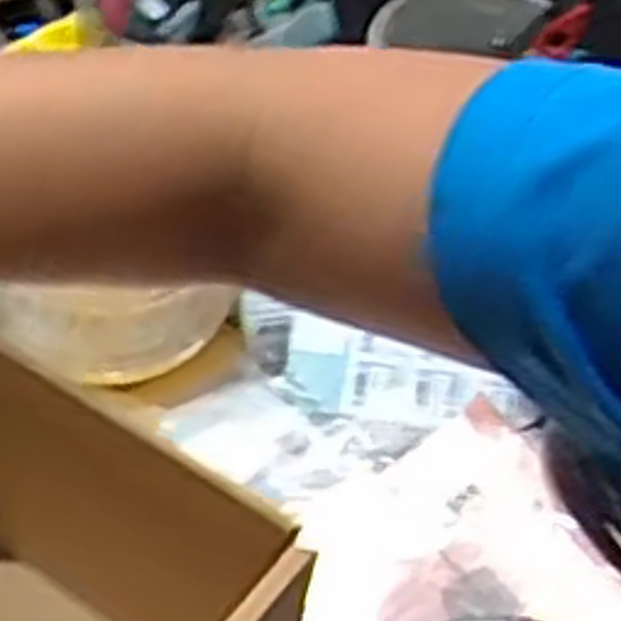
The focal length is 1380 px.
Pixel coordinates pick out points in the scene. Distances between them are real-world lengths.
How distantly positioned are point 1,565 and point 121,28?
466 mm

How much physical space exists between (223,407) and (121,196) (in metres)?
0.43

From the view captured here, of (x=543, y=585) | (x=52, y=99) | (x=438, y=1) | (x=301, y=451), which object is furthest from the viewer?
(x=438, y=1)

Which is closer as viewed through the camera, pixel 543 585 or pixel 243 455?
pixel 543 585

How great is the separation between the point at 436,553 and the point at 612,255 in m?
0.44

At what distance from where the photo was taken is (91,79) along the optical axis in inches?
13.60

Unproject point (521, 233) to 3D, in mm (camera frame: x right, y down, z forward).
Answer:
(44, -16, 301)

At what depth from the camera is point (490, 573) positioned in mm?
697

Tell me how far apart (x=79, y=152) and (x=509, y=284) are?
0.11 metres

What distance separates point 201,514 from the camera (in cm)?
35.4

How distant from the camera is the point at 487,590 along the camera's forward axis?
27.25 inches

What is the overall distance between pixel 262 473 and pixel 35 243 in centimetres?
41.0

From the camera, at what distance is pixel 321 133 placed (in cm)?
35.0

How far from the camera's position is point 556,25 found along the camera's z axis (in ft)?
2.67

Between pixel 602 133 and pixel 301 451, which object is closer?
pixel 602 133

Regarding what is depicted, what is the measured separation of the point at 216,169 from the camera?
0.35 metres

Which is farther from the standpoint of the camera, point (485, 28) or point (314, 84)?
point (485, 28)

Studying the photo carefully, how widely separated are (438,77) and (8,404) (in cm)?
15.1

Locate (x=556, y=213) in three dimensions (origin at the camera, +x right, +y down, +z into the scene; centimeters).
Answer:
(5.1, -2.0, 29.6)

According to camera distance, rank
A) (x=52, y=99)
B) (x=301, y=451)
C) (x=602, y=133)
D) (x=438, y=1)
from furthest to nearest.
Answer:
(x=438, y=1) → (x=301, y=451) → (x=52, y=99) → (x=602, y=133)

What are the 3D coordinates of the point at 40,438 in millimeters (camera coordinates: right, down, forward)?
(-77, 37, 387)

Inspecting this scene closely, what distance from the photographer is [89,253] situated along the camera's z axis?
1.182 feet

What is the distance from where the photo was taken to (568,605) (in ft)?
2.24
